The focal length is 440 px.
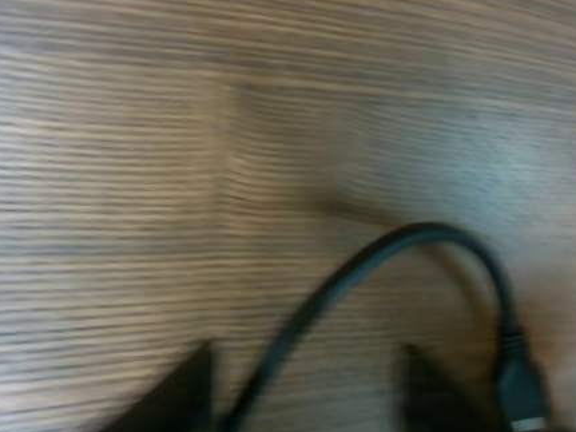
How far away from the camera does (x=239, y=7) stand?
0.385 feet

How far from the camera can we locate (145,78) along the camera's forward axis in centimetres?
11.5

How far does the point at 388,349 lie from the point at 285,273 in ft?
0.174

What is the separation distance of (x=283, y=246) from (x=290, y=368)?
0.044 m

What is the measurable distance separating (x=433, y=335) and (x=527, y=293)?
0.047m

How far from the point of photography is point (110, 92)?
11.3cm

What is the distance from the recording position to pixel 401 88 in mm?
136

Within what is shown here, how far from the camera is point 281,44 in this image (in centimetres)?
12.3

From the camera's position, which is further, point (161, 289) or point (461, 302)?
point (461, 302)

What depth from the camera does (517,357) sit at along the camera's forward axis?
0.564ft

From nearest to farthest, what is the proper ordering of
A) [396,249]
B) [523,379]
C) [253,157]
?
[253,157] → [396,249] → [523,379]

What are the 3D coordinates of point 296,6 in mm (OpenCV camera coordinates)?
(2, -59, 121)

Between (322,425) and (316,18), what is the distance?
0.453 ft

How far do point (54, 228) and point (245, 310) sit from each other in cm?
5.9

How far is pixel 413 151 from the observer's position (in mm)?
143

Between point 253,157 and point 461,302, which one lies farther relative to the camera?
point 461,302

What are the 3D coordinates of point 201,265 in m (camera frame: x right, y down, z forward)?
(-0.026, 0.015, 0.131)

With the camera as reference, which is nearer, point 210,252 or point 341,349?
point 210,252

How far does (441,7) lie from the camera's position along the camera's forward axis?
13.4cm

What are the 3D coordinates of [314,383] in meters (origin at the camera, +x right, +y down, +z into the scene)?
(0.010, 0.059, 0.153)

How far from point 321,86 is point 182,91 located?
40 millimetres

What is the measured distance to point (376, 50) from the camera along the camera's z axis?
13.1cm

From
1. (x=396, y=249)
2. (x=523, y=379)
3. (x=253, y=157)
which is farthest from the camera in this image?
(x=523, y=379)
